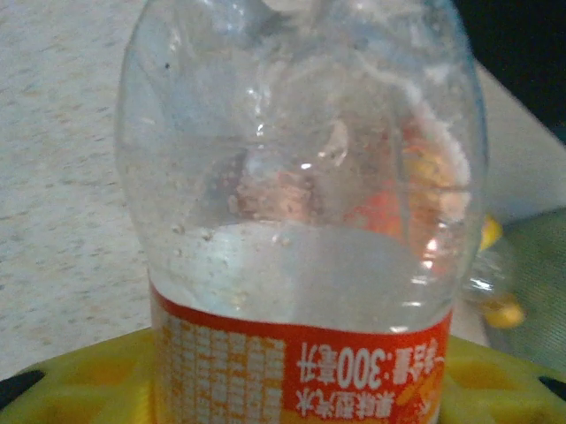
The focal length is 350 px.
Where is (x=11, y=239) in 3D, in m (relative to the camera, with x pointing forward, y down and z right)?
(0.177, 0.015, -0.141)

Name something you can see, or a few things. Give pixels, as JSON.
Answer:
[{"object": "clear crushed bottle", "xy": [301, 177]}]

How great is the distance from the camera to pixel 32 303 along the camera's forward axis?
0.572 feet

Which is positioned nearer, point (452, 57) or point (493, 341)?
point (493, 341)

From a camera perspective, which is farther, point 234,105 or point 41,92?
point 234,105

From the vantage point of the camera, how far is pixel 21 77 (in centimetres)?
19.9

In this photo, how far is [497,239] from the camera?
282 mm

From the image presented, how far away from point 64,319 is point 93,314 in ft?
0.04

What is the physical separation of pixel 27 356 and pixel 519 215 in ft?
1.63

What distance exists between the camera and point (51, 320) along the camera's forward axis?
176 millimetres

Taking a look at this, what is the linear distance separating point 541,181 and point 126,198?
532 mm

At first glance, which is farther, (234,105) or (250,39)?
(250,39)

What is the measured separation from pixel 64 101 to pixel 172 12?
0.11 meters

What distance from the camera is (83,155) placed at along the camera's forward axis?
0.670 feet

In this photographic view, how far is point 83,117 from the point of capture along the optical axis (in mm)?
209

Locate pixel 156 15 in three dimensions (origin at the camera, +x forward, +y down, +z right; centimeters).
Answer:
(25.3, -14.6, -9.4)

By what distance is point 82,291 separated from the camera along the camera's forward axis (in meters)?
0.19

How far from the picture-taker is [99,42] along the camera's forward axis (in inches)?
8.91
